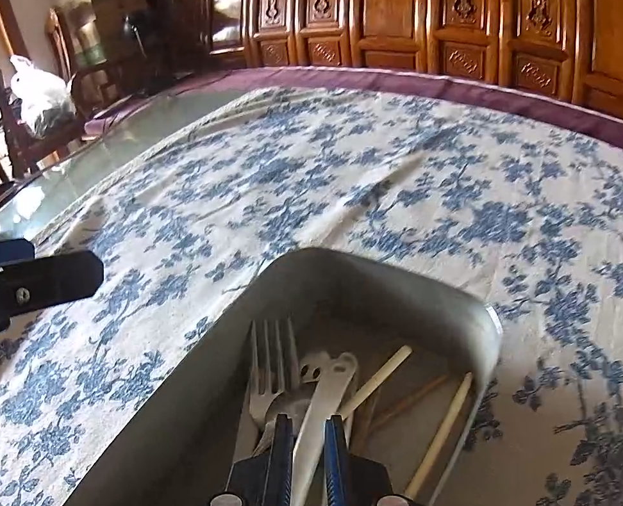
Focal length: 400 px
Estimate the true distance between the spot at (318, 388) and the spot at (209, 113). Report lengths in centimeters.
58.8 centimeters

closest to cam between the spot at (31, 59) and the spot at (483, 102)?
The spot at (483, 102)

What depth does the camera see the spot at (207, 127) at? Report lengths in centimeters.
56.6 centimeters

Compute the depth of the spot at (458, 326) in camera coordinates. Report lengths in centimeters.
18.2 centimeters

Tell me the depth offset from the spot at (29, 254) to the spot at (209, 113). Report lengths in centimeters.
46.4 centimeters

For this image, determine the depth of the spot at (318, 388). Report lengths in centimeters.
18.0 centimeters

